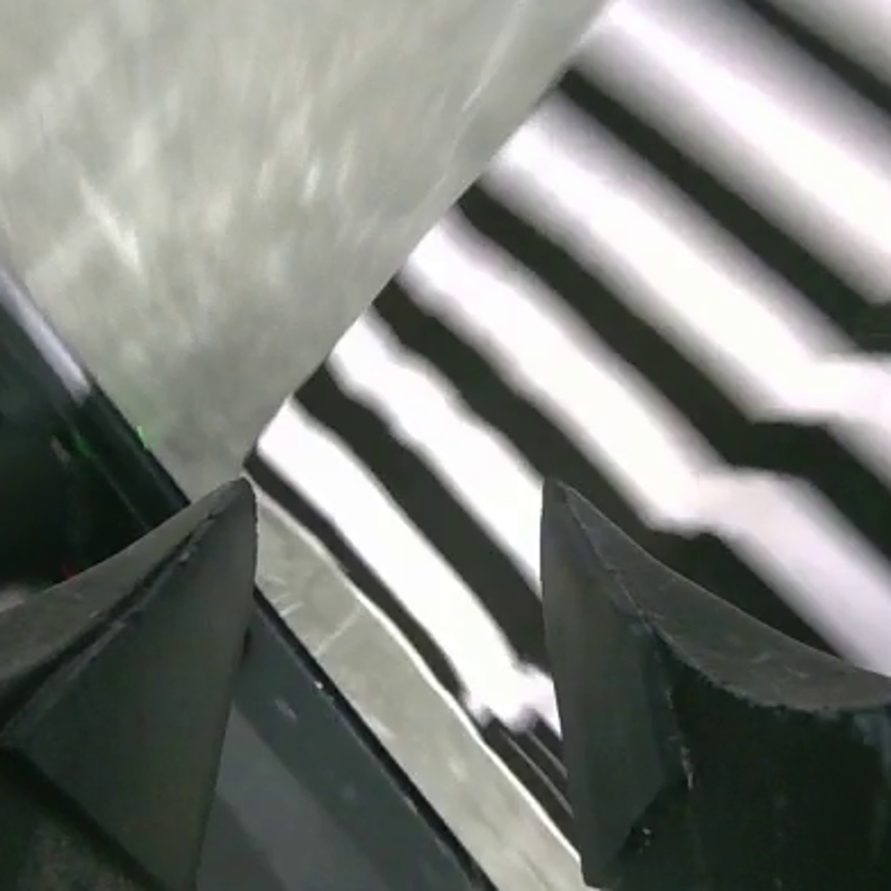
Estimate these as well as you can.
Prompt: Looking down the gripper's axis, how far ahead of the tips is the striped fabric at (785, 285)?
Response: 3 inches

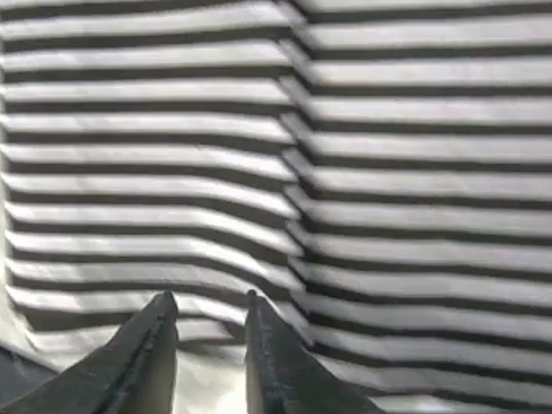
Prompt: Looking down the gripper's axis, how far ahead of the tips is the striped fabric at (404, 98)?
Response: 2 inches

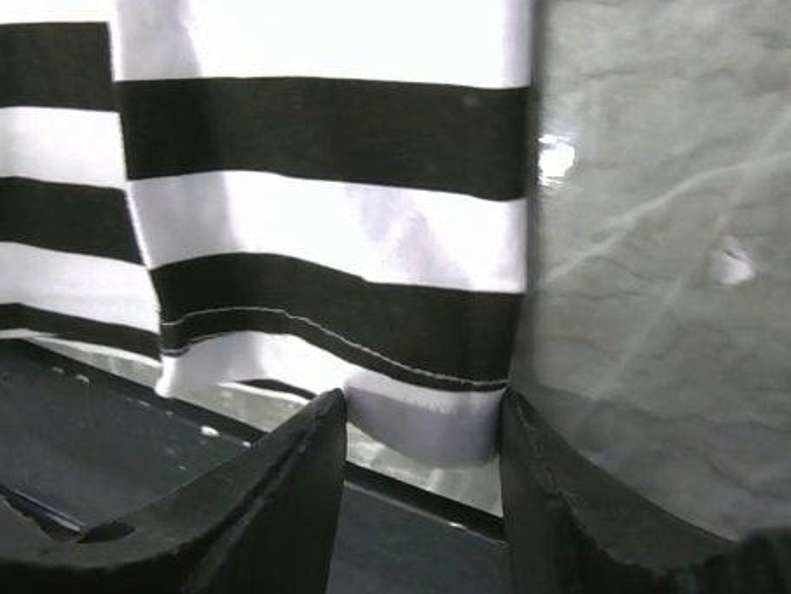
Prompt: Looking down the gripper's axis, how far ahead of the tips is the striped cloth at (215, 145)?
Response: 2 inches

